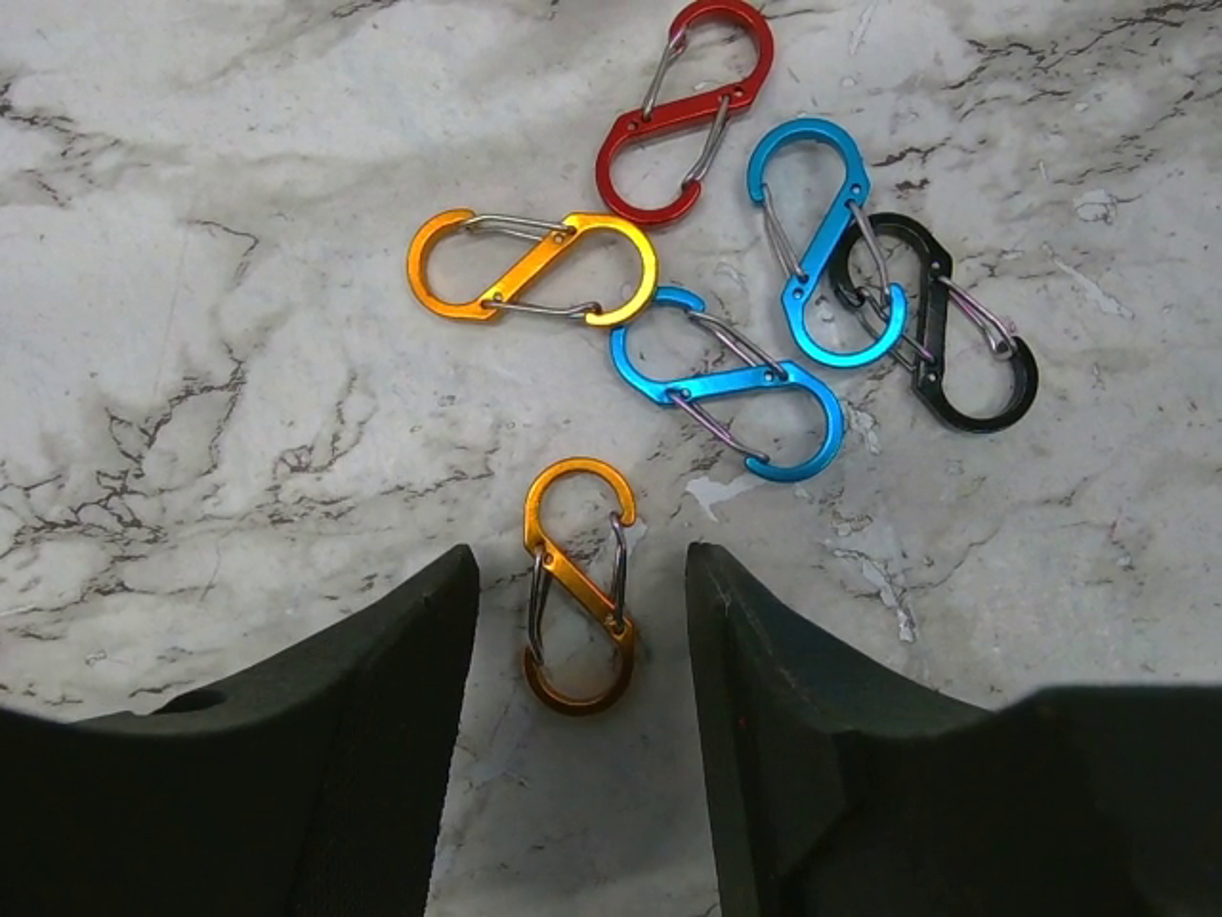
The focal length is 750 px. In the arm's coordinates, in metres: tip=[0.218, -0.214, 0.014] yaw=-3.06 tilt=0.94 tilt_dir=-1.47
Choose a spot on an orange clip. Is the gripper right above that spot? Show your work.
Orange clip: pixel (554, 564)
Going straight down, the gripper lands at: (582, 561)
Offset right in the image ≈ -0.005 m
Offset up in the image ≈ -0.001 m
Image right, in the arm's axes = (cos(yaw), sin(yaw)) = (cos(-3.06), sin(-3.06)) = (-0.997, -0.082)
Image up, in the arm's axes = (-sin(yaw), cos(yaw)) = (0.082, -0.997)
Move = offset right × image right + offset up × image up = -0.005 × (-0.997, -0.082) + (-0.001) × (0.082, -0.997) = (0.005, 0.001) m
Goal = tip + move = (0.218, -0.214) + (0.005, 0.001) = (0.223, -0.213) m
Distance to move = √(0.005² + 0.001²) = 0.005 m
Lined up (within 0.02 m)? 0.005 < 0.02, so yes
